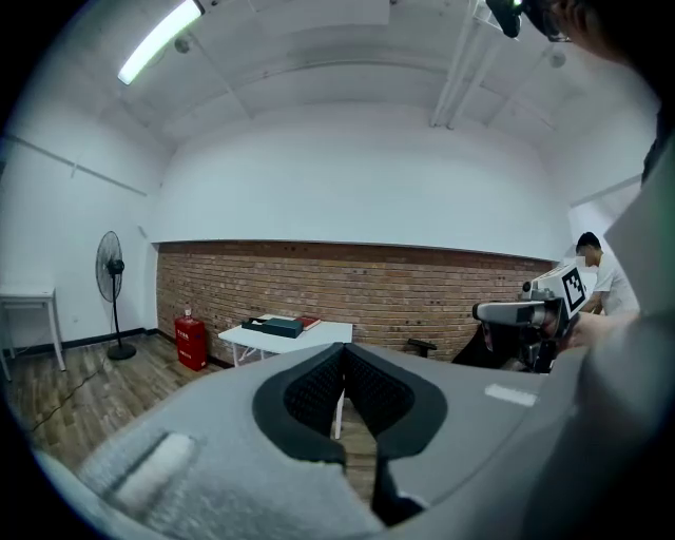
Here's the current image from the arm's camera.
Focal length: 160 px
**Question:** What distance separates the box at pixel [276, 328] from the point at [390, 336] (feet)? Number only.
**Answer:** 3.0

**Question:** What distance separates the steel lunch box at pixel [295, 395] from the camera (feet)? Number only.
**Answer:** not in frame

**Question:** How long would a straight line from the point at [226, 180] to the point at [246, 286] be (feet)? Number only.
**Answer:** 3.8

